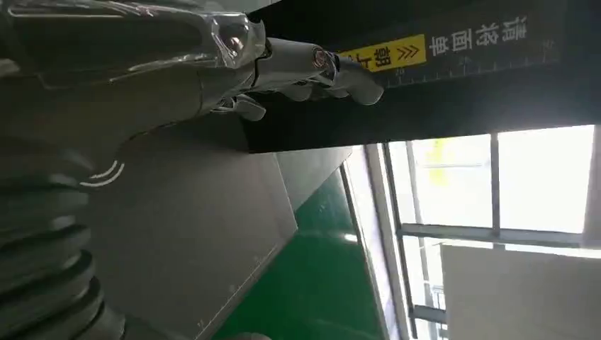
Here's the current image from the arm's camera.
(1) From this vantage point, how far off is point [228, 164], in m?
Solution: 0.34m
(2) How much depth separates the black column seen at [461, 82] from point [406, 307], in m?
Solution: 2.54m
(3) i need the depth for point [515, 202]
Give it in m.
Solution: 1.93m
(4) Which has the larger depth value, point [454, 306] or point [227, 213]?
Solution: point [454, 306]
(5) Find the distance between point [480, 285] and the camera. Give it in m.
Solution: 2.13m
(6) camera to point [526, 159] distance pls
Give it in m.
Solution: 1.80m
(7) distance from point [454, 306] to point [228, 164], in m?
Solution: 2.50m
